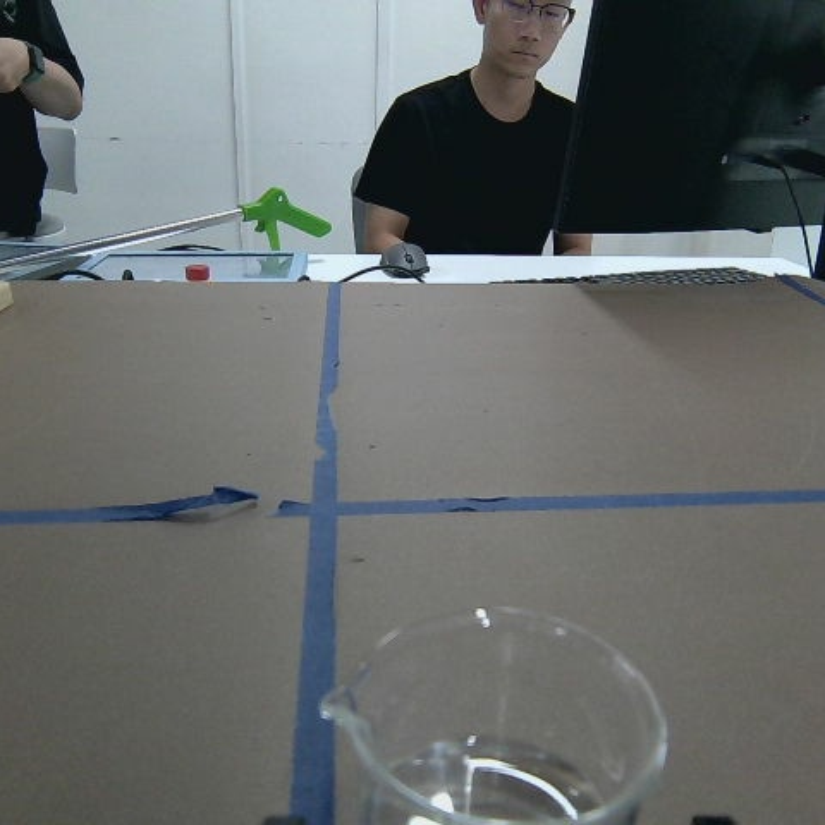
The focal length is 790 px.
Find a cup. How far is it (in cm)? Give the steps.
Position in the image: (497, 731)
Edges: (323, 715), (664, 715)
Size in the image = 664 − 323 = 341 px
Actual size ≈ 8.9 cm
Depth = focal length × actual size / size in the image = 790 × 8.9 / 341 = 20.6 cm
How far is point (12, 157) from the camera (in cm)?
153.5
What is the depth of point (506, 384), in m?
0.456
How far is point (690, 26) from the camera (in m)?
0.697
